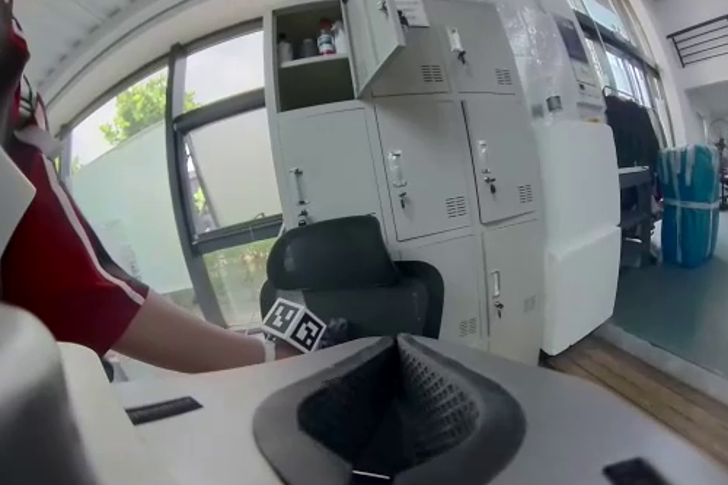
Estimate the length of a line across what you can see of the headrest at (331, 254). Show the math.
Physical size ~ 17.2 cm
Endpoints: (329, 220), (334, 289)
Size in the image = sqrt((334 - 329)**2 + (289 - 220)**2) = 69 px
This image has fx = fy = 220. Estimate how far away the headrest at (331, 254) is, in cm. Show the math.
Depth = focal length * physical size / size in the image = 220 * 17.2 / 69 = 54.8 cm
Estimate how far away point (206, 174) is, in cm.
120.8
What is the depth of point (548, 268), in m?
0.767
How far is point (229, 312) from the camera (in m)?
1.346
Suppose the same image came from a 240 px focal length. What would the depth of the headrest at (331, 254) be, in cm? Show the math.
Depth = focal length * physical size / size in the image = 240 * 17.2 / 69 = 59.8 cm
